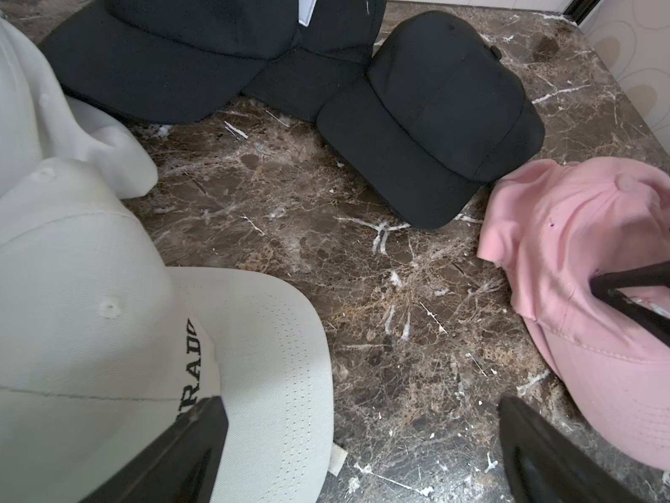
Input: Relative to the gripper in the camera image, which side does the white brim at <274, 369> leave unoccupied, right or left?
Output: Right.
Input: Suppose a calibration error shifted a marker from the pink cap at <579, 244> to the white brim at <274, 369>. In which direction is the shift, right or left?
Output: Left.
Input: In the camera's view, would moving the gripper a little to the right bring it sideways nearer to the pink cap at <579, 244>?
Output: Yes.
